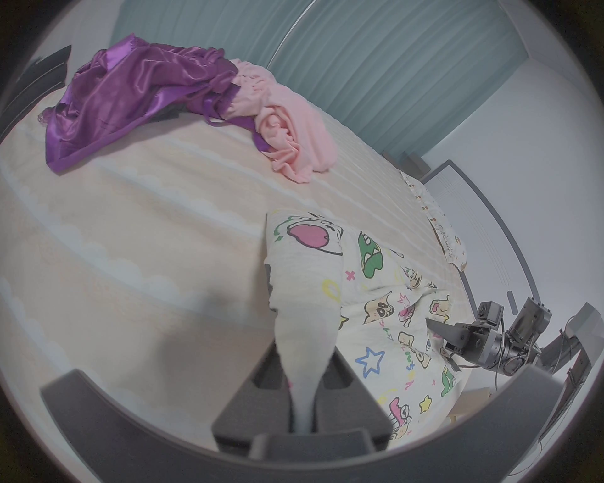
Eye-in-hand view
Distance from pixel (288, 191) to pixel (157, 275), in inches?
~6.8in
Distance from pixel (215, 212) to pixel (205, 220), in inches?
~0.5in
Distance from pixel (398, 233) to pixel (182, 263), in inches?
~16.5in
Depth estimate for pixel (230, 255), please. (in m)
~0.124m
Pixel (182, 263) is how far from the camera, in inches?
~3.9in
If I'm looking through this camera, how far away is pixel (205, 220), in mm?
~126mm
